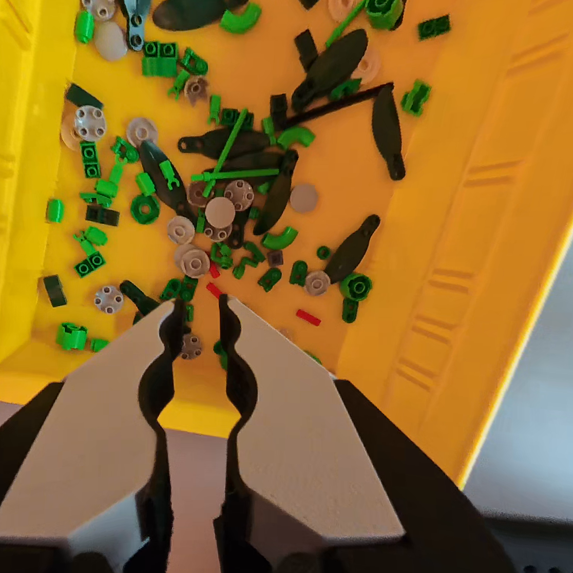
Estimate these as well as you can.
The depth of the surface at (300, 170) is 243 millimetres.
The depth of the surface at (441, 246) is 220 millimetres.
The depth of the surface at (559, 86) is 192 millimetres.
